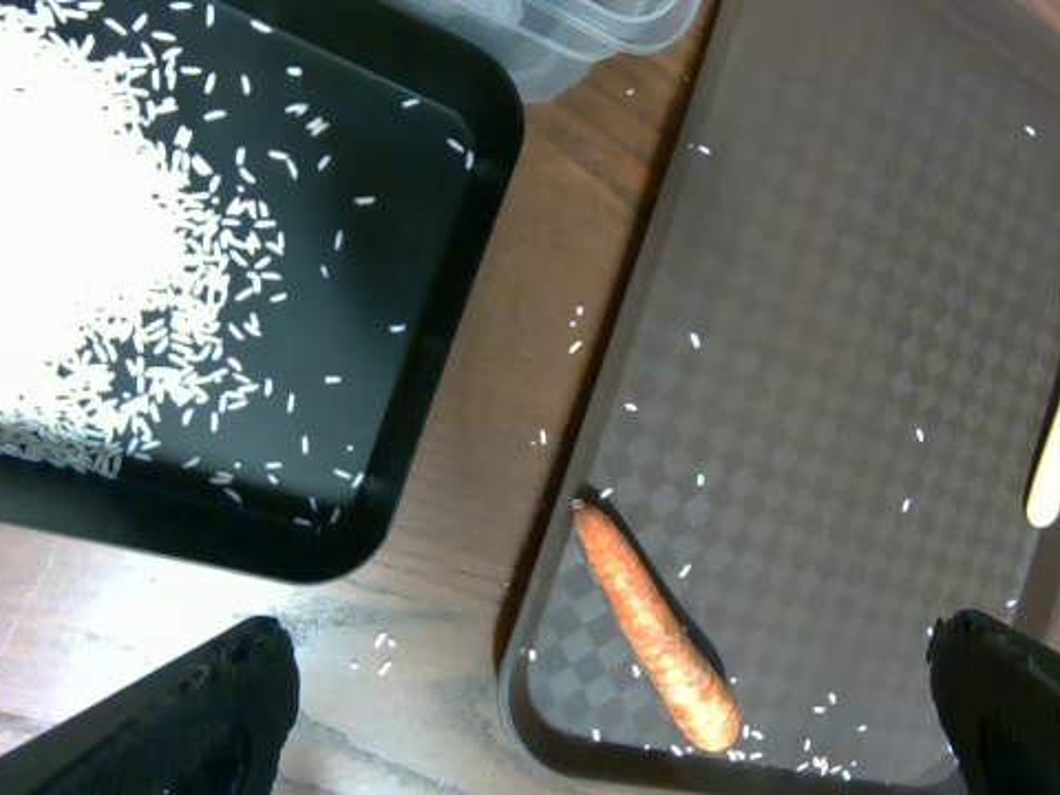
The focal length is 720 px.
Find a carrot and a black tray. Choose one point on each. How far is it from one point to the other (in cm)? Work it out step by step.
Carrot: at (683, 676), depth: about 29.9 cm
Black tray: at (880, 219), depth: about 34.6 cm
Difference in the image plane: about 22.6 cm
Depth difference = 34.6 - 29.9 = 4.7 cm
Total distance = sqrt(difference in the image plane^2 + depth difference^2) = sqrt(22.6^2 + 4.7^2) = 23.1 cm
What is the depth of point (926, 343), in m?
0.36
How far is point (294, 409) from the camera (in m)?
0.26
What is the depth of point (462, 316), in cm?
28.3
